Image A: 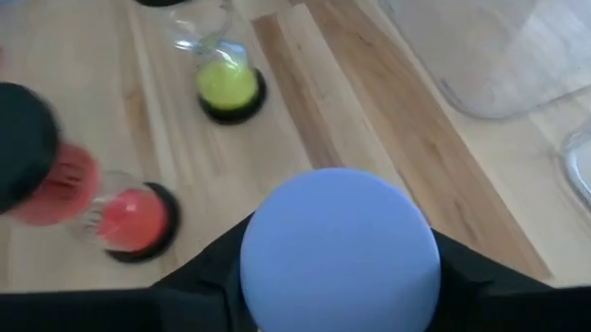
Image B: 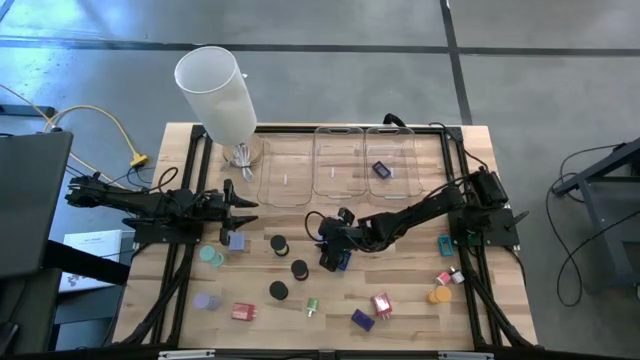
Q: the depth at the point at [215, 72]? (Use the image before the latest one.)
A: Roughly 182 mm.
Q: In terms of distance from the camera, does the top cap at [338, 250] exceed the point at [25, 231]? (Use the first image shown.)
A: No.
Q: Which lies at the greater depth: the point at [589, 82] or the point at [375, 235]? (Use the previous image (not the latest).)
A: Farther: the point at [589, 82]
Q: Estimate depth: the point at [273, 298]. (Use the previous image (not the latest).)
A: The camera is 66 mm from the point at [273, 298].
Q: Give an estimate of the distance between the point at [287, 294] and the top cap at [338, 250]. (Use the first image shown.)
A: Close to 14 mm.
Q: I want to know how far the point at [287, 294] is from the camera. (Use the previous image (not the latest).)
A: About 66 mm from the camera.
